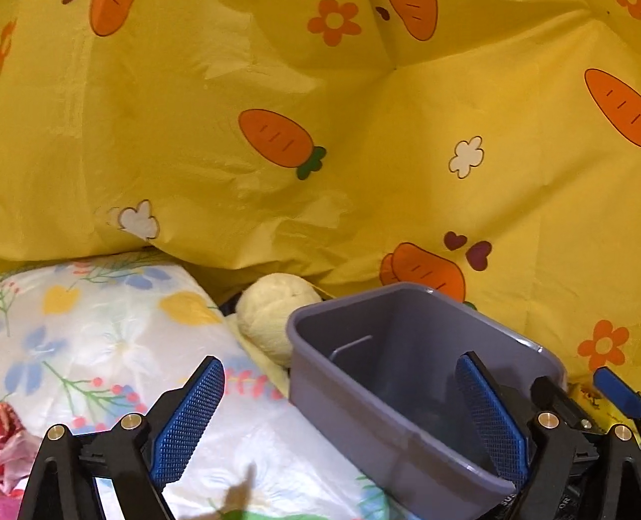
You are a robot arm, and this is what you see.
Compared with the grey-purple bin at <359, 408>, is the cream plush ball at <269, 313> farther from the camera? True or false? true
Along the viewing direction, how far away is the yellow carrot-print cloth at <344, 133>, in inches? 19.8 in
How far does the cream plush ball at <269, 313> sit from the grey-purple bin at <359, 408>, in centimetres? 24.1 cm
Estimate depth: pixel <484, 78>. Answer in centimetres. 35.3 cm
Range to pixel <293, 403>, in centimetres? 24.7 cm
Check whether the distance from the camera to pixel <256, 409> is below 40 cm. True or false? true
